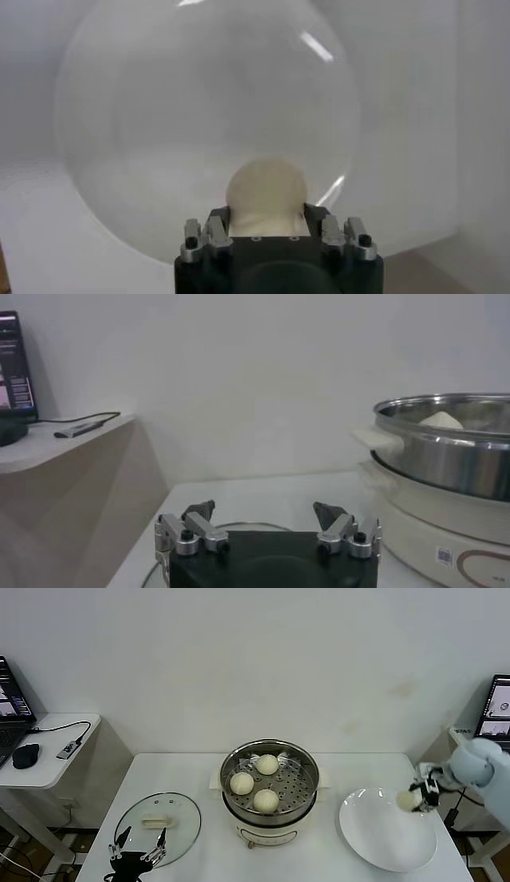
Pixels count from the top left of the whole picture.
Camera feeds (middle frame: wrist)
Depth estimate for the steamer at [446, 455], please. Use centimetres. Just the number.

30.5

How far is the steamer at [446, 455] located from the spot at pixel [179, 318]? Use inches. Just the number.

23.7

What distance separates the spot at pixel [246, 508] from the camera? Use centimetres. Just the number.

57.7

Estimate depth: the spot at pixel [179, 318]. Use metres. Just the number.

0.624

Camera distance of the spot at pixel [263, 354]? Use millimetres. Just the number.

641

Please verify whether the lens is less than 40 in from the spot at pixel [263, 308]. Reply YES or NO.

YES.

